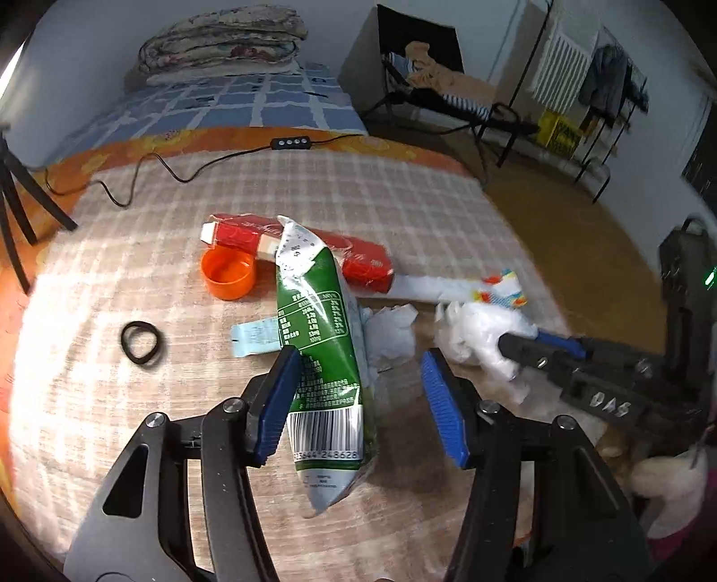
The point at [390, 450] vs the point at [209, 169], which is nearer the lens? -> the point at [390, 450]
The point at [472, 230] vs the point at [309, 397], which is nearer the lens? -> the point at [309, 397]
The point at [268, 317] vs the point at [277, 139], which is nearer the lens? -> the point at [268, 317]
Between the point at [309, 397] and the point at [277, 139], how far is it? I need it in mm. -> 384 millimetres
From the viewpoint of this shot, is the point at [222, 195] under 400 millimetres away? -> yep
